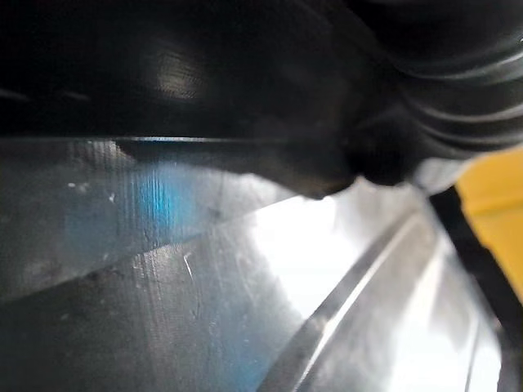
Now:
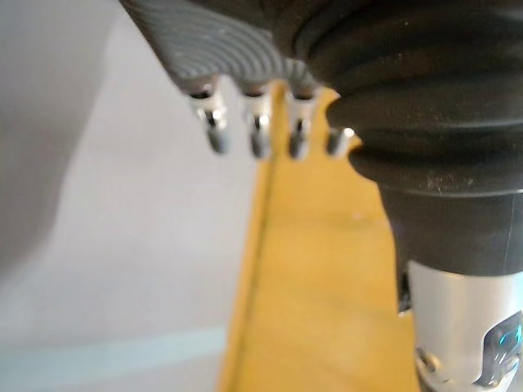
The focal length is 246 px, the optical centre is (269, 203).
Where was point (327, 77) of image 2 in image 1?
on the gripper
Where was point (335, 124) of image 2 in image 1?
on the gripper
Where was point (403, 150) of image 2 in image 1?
on the gripper
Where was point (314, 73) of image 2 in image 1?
on the gripper
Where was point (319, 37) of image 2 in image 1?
on the gripper
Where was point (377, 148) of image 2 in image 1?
on the gripper
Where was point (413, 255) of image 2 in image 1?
on the gripper
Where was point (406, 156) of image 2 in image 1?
on the gripper
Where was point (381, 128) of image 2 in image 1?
on the gripper
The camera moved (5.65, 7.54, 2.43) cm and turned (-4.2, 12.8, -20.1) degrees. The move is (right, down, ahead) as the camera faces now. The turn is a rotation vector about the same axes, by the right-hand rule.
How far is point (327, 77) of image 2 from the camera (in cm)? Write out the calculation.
Same point in image 1: it moves with the camera, so can't triangulate
Depth by eye ≈ 6.9 cm
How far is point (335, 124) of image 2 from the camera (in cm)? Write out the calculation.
Same point in image 1: it moves with the camera, so can't triangulate
Depth by eye ≈ 7.6 cm
